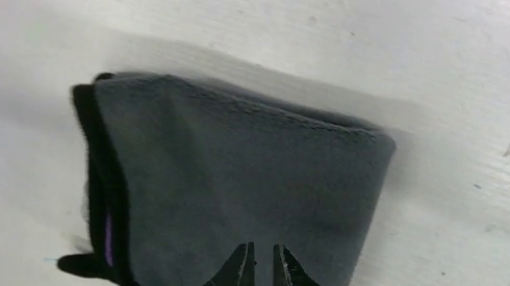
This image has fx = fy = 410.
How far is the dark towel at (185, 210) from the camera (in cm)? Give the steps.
Actual size ≈ 14.4 cm
Edges: (88, 178), (354, 266)
Apparent size = sqrt((354 - 88)^2 + (266 - 178)^2) = 280 px
Depth = focal length * actual size / apparent size = 410 * 14.4 / 280 = 21.1 cm
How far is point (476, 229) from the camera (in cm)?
18.6
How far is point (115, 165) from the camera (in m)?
0.203
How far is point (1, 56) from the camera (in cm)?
22.9
